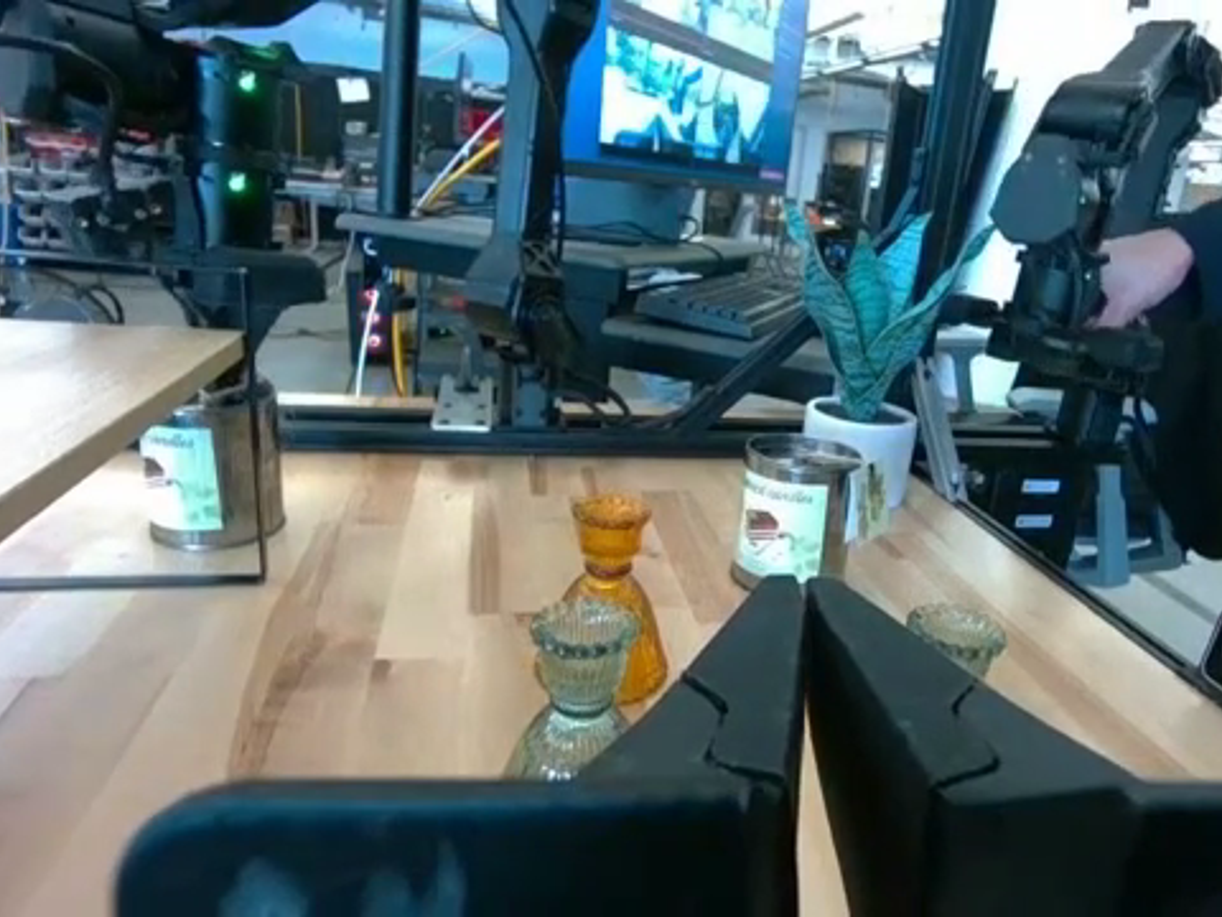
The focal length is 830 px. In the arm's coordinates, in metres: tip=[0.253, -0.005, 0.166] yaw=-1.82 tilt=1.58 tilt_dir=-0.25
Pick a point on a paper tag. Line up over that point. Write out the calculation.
Paper tag: at (194, 508)
Spot straight below the gripper: below the picture
Gap right in the picture ~ -0.285 m
Gap up in the picture ~ 0.312 m
Picture right, in the arm's axes = (cos(yaw), sin(yaw)) = (cos(-1.82), sin(-1.82)) = (-0.247, -0.969)
Picture up, in the arm's axes = (-sin(yaw), cos(yaw)) = (0.969, -0.247)
Move = gap right * picture right + gap up * picture up = -0.285 * (-0.247, -0.969) + 0.312 * (0.969, -0.247) = (0.373, 0.199) m
Target = tip + move = (0.253, -0.005) + (0.373, 0.199) = (0.626, 0.194) m
Distance to move = sqrt(0.373**2 + 0.199**2) = 0.423 m
Lined up before moving (within 0.02 m)? 0.423 >= 0.02, so no
